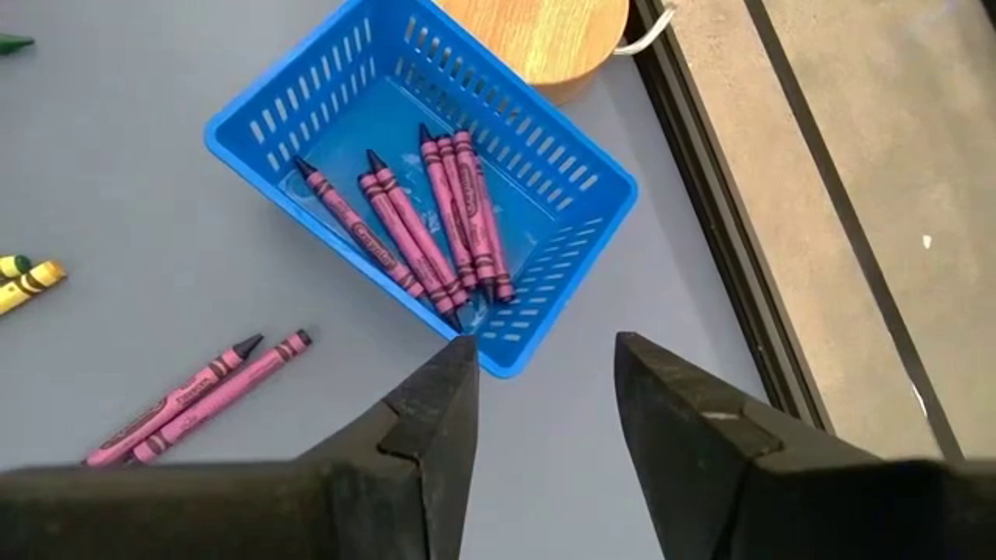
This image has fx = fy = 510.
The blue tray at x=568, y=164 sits 15.9 centimetres from the gripper's fingertips.
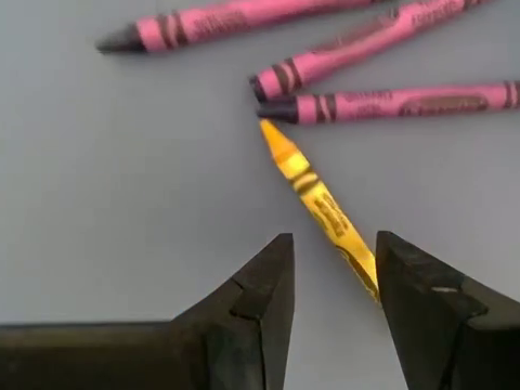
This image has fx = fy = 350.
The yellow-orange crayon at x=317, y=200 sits 1.7 centimetres from the gripper's fingertips.
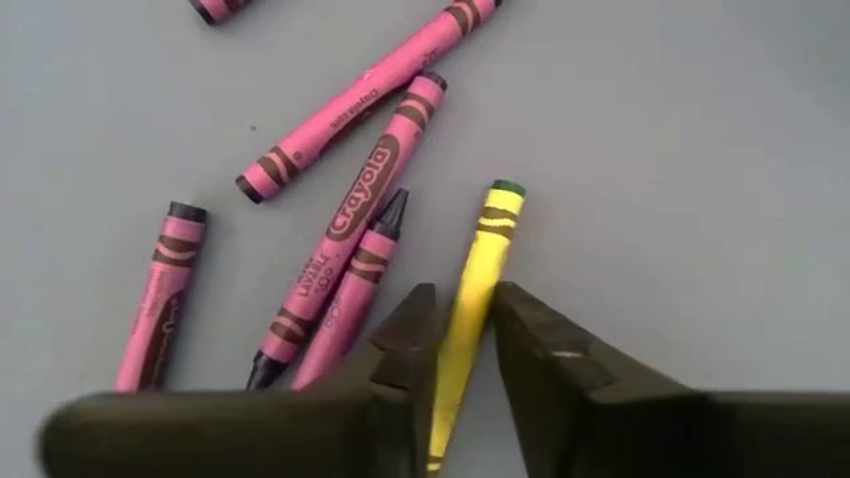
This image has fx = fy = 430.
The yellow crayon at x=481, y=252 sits 1.6 centimetres from the gripper's fingertips.
